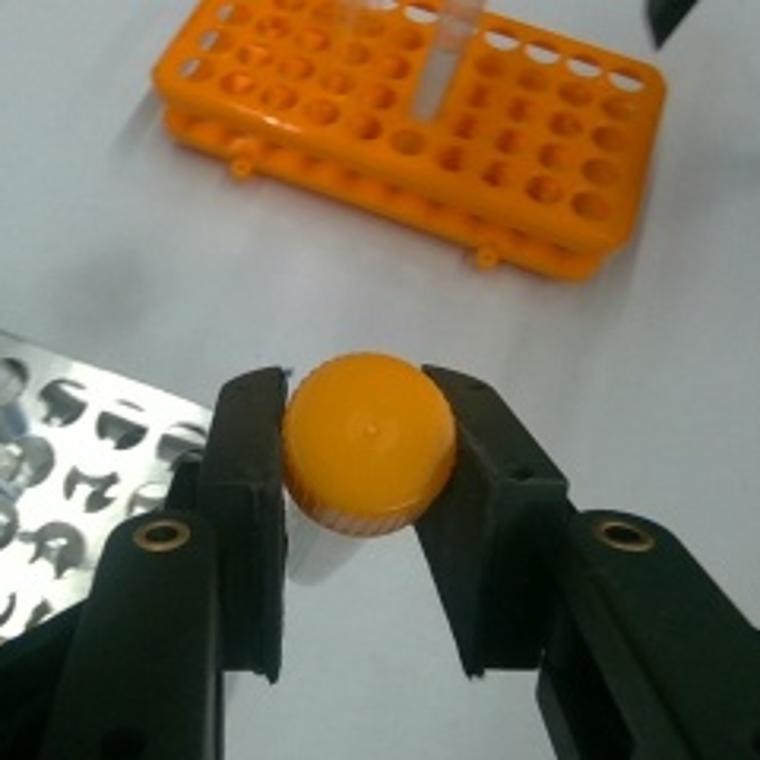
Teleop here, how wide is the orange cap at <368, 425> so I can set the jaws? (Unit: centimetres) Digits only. 2.1
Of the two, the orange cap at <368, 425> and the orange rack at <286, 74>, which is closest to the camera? orange cap
